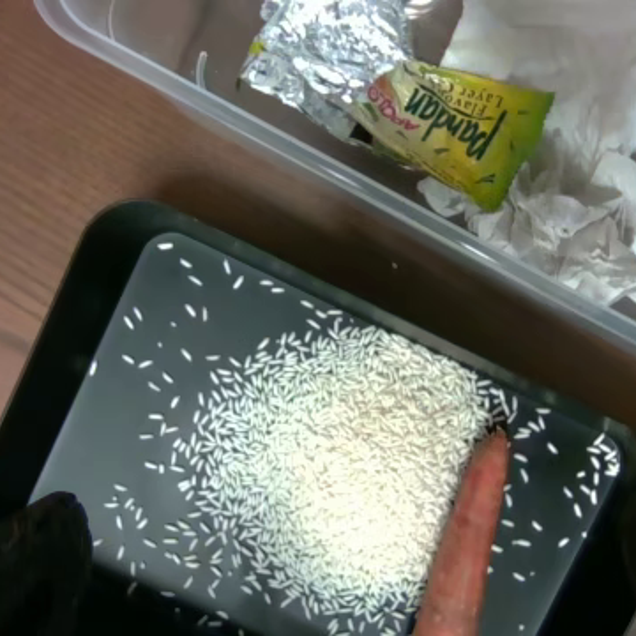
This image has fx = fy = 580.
In this wrist-cam shot, is the carrot at 456,583 on the left or the right side of the fingers? Right.
how far do I still have to push forward to be even with the carrot at 456,583
Give it in inches. 4.1 inches.
How far are the tips of the gripper jaws from the black tray at 83,403 (inches)? 8.2 inches.
